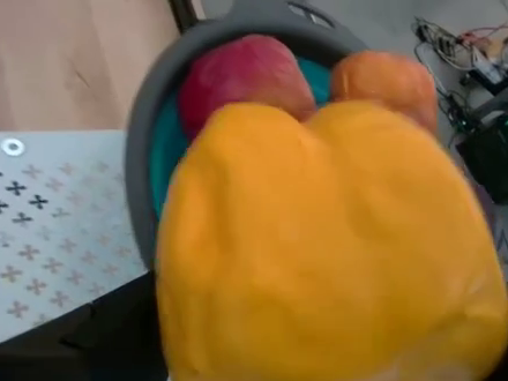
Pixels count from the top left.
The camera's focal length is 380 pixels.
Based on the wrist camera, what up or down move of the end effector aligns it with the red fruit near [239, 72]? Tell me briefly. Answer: Roughly 5.5 cm up.
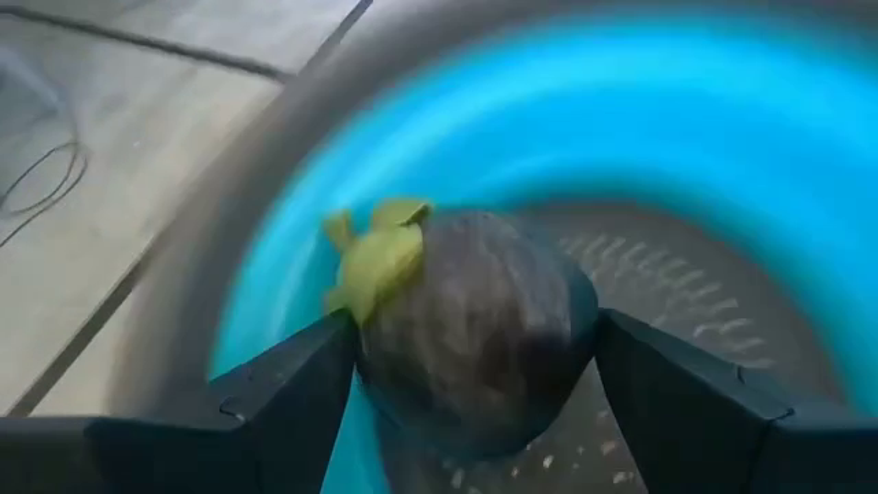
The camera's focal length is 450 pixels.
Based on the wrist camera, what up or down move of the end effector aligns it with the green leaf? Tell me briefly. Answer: Roughly 1.8 cm up.
